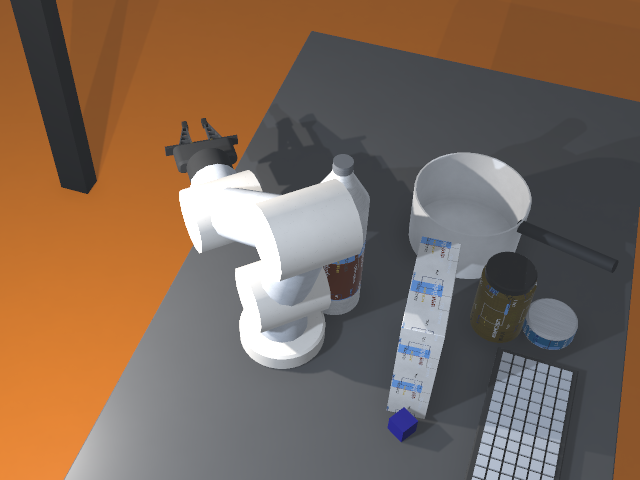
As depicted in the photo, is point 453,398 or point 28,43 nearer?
point 453,398

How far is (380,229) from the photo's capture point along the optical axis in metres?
1.566

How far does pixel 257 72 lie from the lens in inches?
112.40

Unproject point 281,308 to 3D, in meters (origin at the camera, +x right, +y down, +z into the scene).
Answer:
(-0.056, 0.100, 1.265)

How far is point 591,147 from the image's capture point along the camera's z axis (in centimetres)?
173.0

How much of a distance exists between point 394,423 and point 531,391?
22.9cm

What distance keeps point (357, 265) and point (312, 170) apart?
35.5cm

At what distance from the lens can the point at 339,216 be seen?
107.4 centimetres

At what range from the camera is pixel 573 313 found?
1411 mm

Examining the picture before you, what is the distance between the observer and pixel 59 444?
195.1 cm

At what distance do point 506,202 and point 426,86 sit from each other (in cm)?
39.4

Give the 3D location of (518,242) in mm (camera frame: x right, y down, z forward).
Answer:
(349, 4, 1518)

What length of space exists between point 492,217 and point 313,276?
532mm

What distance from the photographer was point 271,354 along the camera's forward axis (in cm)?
133.9

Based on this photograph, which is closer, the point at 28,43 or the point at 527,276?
the point at 527,276

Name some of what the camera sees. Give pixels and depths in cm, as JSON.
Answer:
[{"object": "box", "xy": [424, 326], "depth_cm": 115.7}, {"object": "pot", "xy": [481, 209], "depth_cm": 160.1}]

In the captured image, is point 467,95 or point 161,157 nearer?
point 467,95

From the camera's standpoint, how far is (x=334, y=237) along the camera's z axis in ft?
3.525
